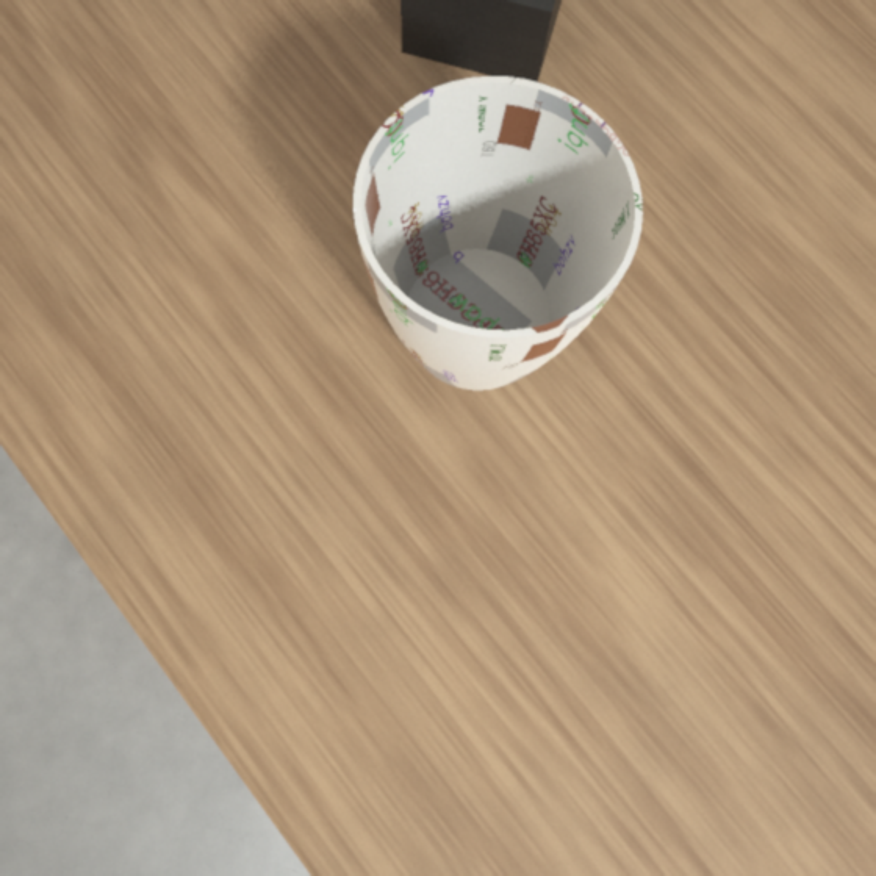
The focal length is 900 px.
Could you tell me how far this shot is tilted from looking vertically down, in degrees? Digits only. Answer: 15
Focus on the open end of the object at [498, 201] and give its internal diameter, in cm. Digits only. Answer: 7.7
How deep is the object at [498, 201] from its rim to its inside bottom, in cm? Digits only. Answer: 8.3
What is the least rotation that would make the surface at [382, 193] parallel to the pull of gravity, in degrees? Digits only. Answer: 6
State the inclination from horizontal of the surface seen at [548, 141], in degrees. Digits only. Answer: 85
